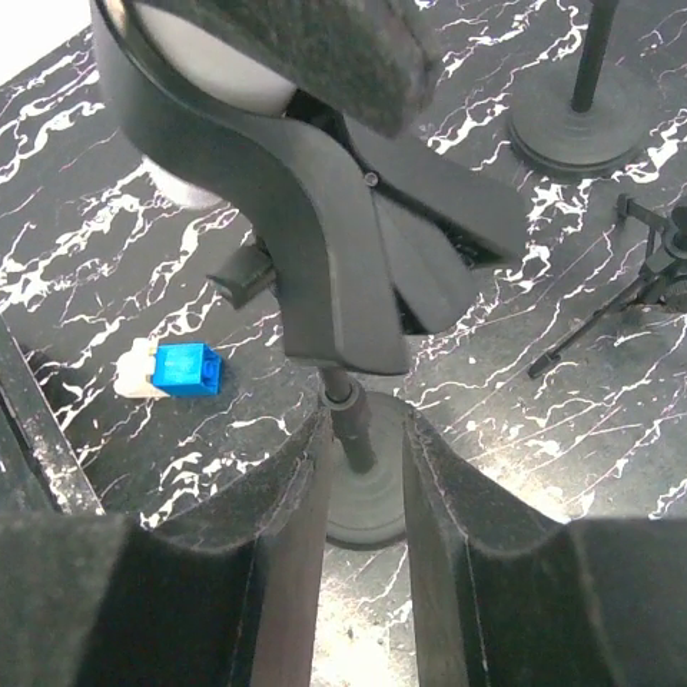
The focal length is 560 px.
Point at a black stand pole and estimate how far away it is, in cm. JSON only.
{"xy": [586, 135], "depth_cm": 44.8}
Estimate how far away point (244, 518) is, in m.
0.078
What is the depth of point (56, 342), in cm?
48.1
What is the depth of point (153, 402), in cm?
44.8
